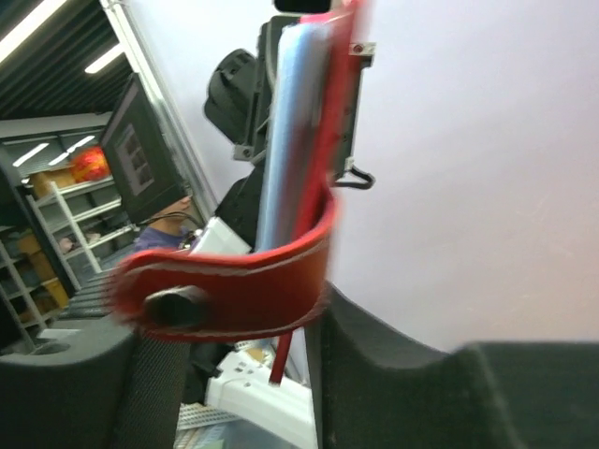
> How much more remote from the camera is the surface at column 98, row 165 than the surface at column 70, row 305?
330cm
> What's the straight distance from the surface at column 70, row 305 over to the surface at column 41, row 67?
359cm
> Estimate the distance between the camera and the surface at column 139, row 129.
64cm
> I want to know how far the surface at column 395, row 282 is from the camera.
72cm
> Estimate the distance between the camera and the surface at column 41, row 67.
343cm
